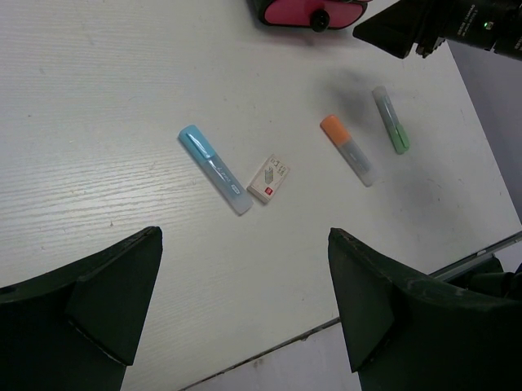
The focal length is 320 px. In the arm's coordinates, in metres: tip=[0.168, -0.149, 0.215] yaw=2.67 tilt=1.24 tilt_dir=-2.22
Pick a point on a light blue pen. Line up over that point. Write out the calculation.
Light blue pen: pixel (191, 138)
Where the gripper would land: (158, 270)
Gap right in the image ≈ 0.019 m
Gap up in the image ≈ 0.145 m
Image right, in the arm's axes = (cos(yaw), sin(yaw)) = (cos(2.67), sin(2.67)) = (-0.891, 0.454)
Image up, in the arm's axes = (-sin(yaw), cos(yaw)) = (-0.454, -0.891)
Move = gap right × image right + gap up × image up = 0.019 × (-0.891, 0.454) + 0.145 × (-0.454, -0.891) = (-0.083, -0.121) m
Target = tip + move = (0.168, -0.149) + (-0.083, -0.121) = (0.085, -0.270) m
Distance to move = √((-0.083)² + (-0.121)²) = 0.147 m
Already lined up (within 0.02 m)? 0.147 ≥ 0.02, so no
